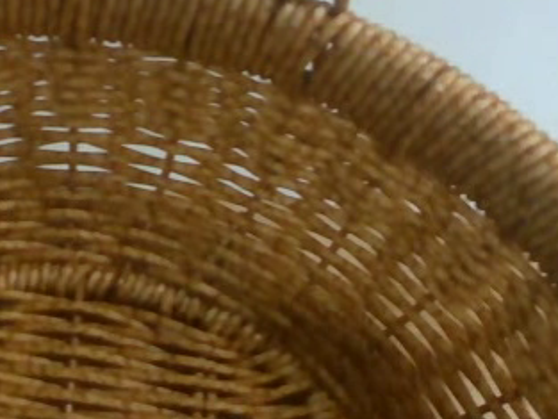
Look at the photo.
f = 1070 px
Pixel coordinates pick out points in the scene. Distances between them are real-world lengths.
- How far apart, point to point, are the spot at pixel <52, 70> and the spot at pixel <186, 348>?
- Approximately 7.2 centimetres.
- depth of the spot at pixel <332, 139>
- Approximately 22.6 centimetres.
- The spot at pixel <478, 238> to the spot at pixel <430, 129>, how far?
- Approximately 2.4 centimetres.
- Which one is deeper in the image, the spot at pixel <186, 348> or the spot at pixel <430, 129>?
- The spot at pixel <186, 348>.
